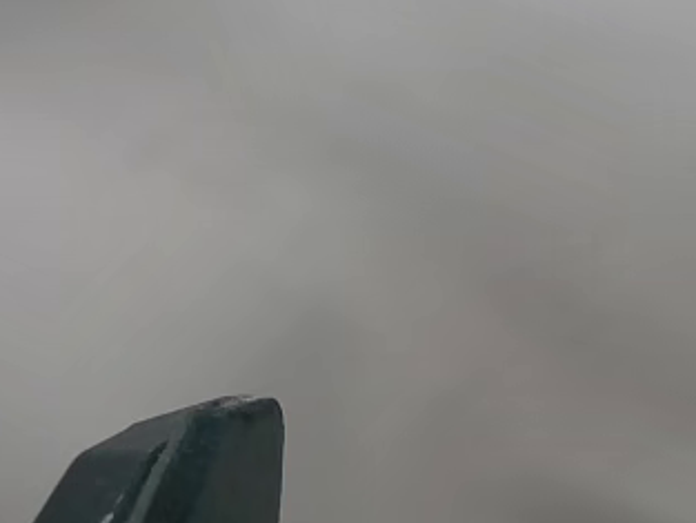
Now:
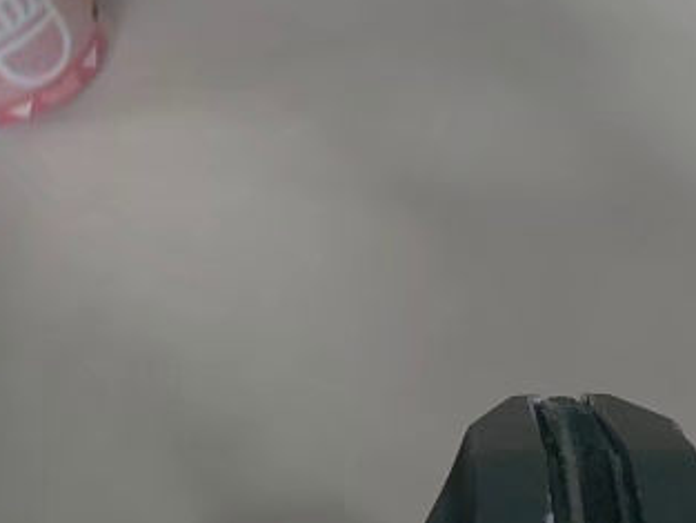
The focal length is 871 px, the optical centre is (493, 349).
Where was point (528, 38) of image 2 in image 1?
[465, 29]
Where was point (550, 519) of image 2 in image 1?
on the gripper
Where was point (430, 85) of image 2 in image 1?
[351, 101]
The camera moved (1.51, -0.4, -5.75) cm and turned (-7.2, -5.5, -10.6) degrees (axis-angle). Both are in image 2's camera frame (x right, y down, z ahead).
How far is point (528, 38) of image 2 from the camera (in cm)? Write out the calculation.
Match in image 1: (465, 29)
Lens distortion: small
Without the rotation = (465, 29) rotated by (7.2, 5.5, 10.6) degrees = (623, -95)
Disparity in y = -95 - 38 = -133 px
Pixels from centre = -95 - 349 = -444 px
Depth = (focal length * move down - pixels from centre * move ahead) / disparity = (871 * (-0.4) - (-444) * (-5.75)) / (-133) = (-348.4 - 2553) / (-133) = -2901.4 / (-133) = 21.8 cm
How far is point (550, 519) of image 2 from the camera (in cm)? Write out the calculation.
Match in image 1: it moves with the camera, so can't triangulate
Depth ~ 6.8 cm
